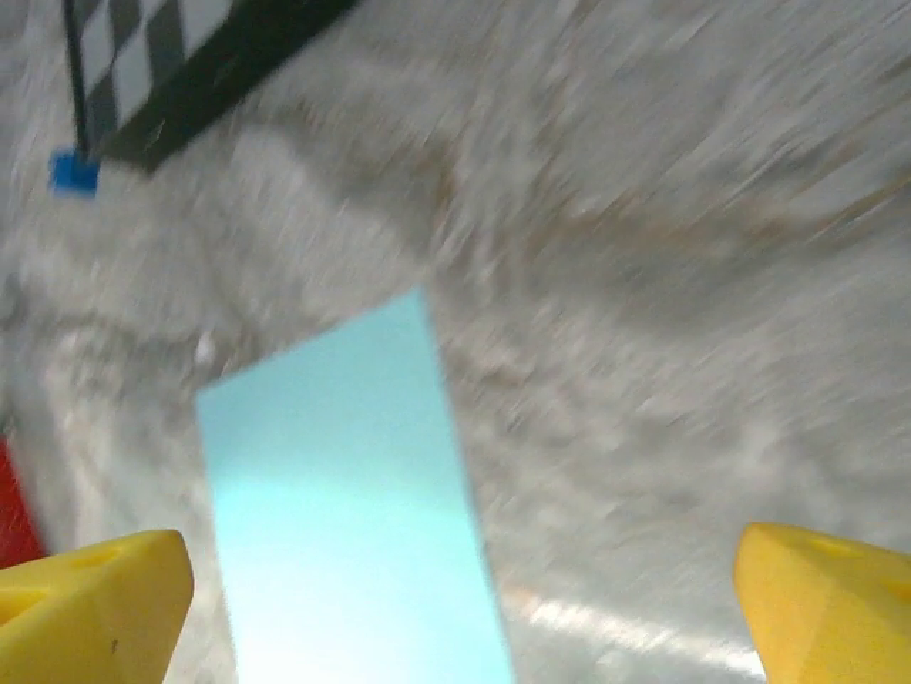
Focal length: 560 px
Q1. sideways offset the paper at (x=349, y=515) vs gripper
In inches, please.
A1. left: 2.0

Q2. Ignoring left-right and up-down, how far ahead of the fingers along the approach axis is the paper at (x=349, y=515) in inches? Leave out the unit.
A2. 5.3

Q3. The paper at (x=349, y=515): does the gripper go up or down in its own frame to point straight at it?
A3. down

